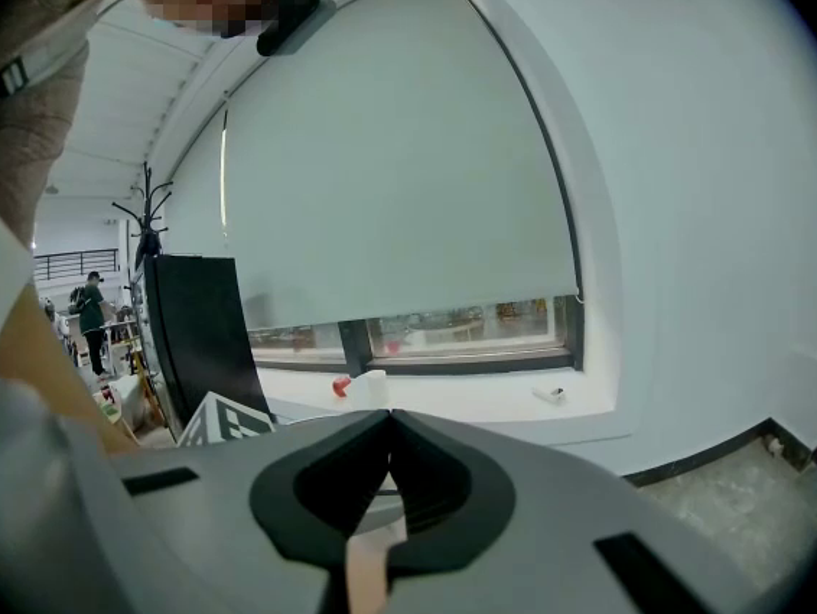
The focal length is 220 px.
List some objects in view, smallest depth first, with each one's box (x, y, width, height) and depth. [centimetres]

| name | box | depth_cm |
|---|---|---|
| small white object | [533, 387, 33, 18] | 51.9 |
| small white object | [346, 370, 44, 40] | 73.7 |

